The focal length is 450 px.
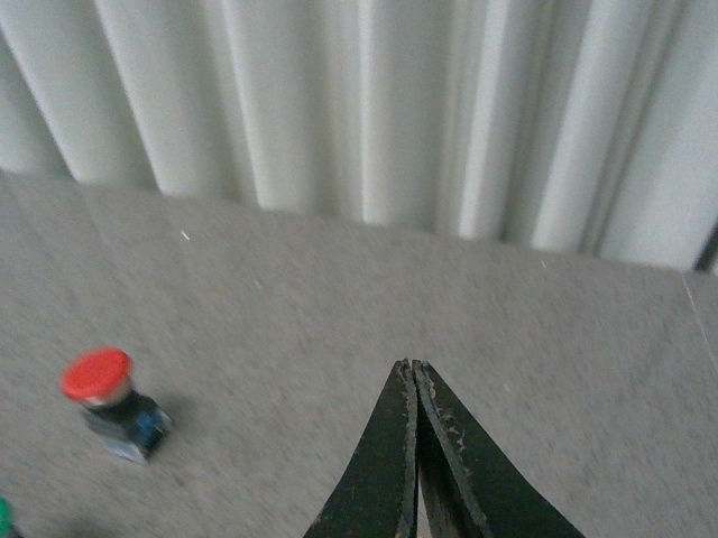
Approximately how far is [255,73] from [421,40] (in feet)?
0.580

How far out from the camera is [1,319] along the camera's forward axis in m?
0.421

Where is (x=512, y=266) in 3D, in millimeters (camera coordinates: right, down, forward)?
(159, -8, 465)

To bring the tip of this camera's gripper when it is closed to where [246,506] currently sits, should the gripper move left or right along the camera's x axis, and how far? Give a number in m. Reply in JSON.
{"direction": "left", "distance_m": 0.079}

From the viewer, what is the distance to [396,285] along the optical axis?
445 millimetres

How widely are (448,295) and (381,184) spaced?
0.162 m

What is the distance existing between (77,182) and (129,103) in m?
0.153

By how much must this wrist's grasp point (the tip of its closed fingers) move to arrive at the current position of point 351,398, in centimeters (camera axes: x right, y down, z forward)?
(-1.4, 7.2, 23.9)

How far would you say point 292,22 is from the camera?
45.3 centimetres

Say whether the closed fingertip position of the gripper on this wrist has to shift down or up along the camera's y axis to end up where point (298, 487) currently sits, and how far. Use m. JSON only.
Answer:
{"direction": "down", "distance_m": 0.115}

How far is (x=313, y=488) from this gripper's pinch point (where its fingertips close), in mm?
221

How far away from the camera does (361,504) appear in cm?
6.0

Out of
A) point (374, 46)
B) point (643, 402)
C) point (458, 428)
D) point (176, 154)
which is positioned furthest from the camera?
point (176, 154)

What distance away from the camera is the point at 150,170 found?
636mm

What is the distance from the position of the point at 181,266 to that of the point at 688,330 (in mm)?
492

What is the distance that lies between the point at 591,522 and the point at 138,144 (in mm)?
651

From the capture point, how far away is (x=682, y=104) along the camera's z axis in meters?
0.395

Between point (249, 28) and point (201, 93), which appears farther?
point (201, 93)

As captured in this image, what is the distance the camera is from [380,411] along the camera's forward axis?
0.260ft

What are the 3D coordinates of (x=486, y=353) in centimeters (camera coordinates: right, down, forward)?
(10.6, 6.6, 37.1)

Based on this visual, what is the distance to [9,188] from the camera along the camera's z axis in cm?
63.3

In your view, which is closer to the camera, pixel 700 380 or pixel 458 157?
pixel 700 380

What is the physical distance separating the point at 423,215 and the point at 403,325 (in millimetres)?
200

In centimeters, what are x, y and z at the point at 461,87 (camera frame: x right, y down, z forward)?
(10.6, -19.5, 46.4)

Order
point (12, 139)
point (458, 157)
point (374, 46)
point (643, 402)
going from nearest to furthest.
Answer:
point (643, 402)
point (374, 46)
point (458, 157)
point (12, 139)

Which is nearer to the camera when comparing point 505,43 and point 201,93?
point 505,43

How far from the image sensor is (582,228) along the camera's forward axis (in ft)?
1.575
